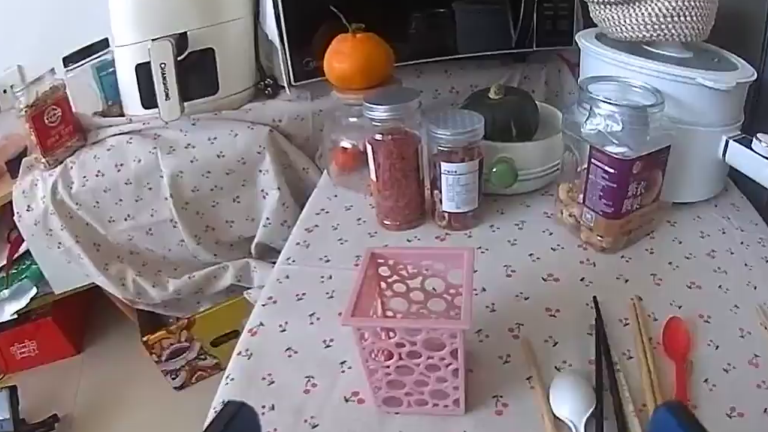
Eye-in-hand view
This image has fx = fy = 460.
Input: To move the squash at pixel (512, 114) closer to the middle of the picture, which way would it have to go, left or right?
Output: left
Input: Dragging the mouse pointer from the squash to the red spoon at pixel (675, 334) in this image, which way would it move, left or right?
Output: right
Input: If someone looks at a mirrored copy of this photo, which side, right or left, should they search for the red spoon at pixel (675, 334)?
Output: left
